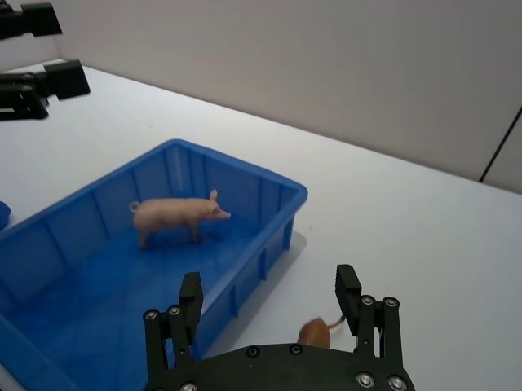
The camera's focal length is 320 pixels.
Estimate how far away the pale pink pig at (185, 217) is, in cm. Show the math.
True span ≈ 9.2 cm
Edges: (134, 225), (227, 211)
Span in the image = √((227 − 134)² + (225 − 211)²) = 94 px
Depth = focal length × true span ÷ span in the image = 320 × 9.2 ÷ 94 = 31.3 cm
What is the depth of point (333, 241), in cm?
34.9
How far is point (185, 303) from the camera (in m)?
0.157
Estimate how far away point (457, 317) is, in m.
0.281
